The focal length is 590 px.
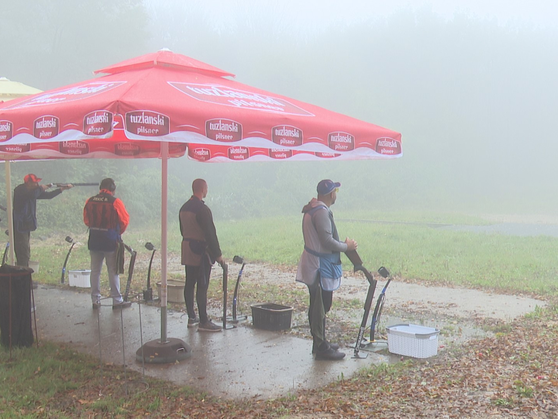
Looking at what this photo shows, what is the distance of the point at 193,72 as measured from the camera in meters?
5.87

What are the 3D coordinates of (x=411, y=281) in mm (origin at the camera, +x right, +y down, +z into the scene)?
(2400, 1300, 10500)

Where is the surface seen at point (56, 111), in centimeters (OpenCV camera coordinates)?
(-174, -77, 471)

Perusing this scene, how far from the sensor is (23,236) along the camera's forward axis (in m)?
8.76

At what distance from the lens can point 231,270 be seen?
39.3ft

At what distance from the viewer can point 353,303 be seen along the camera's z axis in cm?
844

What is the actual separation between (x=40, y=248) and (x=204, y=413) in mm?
13137

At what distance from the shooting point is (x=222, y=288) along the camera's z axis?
9353 mm

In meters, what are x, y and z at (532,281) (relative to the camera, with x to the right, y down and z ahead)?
(4.46, 1.26, 10.09)

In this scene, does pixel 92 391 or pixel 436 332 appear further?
pixel 436 332

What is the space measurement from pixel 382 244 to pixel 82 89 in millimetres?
11968

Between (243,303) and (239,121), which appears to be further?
(243,303)

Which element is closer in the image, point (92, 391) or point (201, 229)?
point (92, 391)

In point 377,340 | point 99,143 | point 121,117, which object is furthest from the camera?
point 99,143

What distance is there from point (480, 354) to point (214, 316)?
332 centimetres

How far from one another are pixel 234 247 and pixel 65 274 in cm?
599

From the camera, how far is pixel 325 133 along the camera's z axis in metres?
5.33

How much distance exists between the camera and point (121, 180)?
29.1 metres

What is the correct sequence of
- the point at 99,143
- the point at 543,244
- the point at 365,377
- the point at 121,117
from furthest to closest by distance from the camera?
the point at 543,244
the point at 99,143
the point at 365,377
the point at 121,117

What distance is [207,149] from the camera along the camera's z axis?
823 centimetres

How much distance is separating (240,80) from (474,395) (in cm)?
5384

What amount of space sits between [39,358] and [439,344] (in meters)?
3.97

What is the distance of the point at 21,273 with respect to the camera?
578 centimetres
